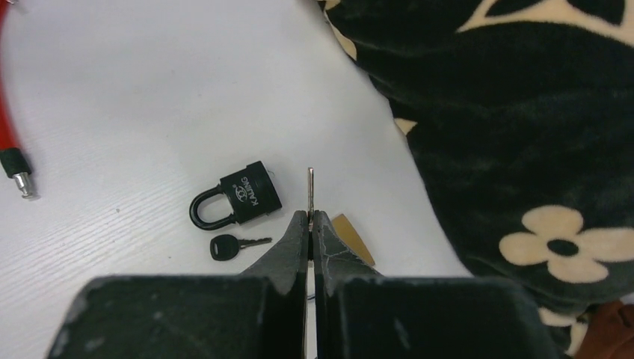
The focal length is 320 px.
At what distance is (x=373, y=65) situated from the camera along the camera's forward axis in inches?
16.20

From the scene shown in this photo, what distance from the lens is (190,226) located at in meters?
0.331

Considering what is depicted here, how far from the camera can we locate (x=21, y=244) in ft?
0.951

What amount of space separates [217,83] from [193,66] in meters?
0.036

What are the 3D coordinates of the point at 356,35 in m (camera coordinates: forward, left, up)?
(0.399, -0.051, 0.180)

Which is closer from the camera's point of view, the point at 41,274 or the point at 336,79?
the point at 41,274

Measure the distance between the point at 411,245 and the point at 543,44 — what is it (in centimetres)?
23.9

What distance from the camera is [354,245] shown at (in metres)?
0.355

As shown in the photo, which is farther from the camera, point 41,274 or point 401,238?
point 401,238

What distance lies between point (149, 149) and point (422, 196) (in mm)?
326

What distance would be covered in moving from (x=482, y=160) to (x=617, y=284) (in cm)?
17.7

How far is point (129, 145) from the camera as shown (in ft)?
1.115

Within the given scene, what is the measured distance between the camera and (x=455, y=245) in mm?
389

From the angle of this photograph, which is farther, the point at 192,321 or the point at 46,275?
the point at 46,275

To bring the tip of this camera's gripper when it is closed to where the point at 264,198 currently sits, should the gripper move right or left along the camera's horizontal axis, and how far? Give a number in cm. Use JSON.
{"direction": "left", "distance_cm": 5.1}

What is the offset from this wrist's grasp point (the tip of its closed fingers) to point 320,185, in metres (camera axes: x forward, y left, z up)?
(0.232, -0.007, 0.011)

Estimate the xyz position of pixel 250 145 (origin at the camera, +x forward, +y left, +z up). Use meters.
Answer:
(0.374, 0.075, 0.041)

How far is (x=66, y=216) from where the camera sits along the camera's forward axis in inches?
12.03

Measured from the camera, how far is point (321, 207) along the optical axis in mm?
373

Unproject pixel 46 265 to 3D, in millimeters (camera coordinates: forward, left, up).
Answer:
(290, 243, -77)

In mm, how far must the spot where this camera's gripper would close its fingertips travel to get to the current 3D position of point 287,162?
235

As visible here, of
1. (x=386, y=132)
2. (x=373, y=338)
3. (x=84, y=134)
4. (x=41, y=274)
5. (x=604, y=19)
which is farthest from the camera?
(x=386, y=132)

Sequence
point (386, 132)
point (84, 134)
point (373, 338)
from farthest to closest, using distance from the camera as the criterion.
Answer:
point (386, 132)
point (84, 134)
point (373, 338)

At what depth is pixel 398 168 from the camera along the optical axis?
415 millimetres

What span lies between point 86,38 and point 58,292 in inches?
10.77

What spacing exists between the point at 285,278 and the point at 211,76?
1.202 ft

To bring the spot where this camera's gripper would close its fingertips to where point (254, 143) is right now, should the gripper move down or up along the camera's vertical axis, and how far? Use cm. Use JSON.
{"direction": "up", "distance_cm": 5.9}
